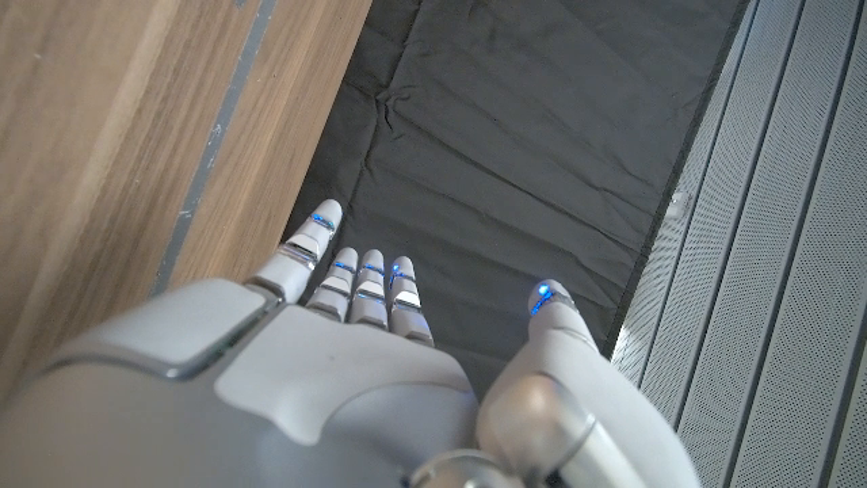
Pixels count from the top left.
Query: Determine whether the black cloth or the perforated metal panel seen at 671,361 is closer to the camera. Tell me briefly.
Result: The black cloth, by the look of it.
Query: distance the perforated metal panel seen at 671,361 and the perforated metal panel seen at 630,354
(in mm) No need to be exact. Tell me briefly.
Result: About 195 mm, straight-line.
